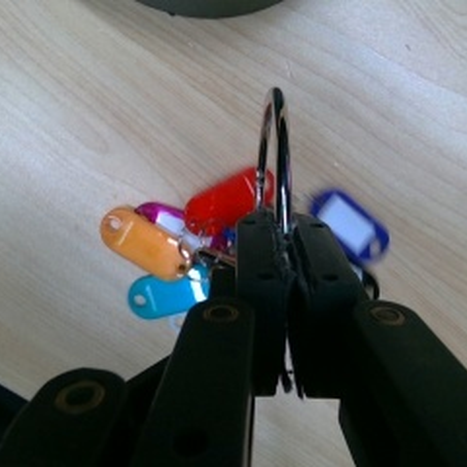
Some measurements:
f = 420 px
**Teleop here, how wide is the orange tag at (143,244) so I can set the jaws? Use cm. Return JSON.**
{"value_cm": 2.0}

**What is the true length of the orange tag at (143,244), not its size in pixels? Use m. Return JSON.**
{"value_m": 0.047}

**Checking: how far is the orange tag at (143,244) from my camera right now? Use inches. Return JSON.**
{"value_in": 7.9}

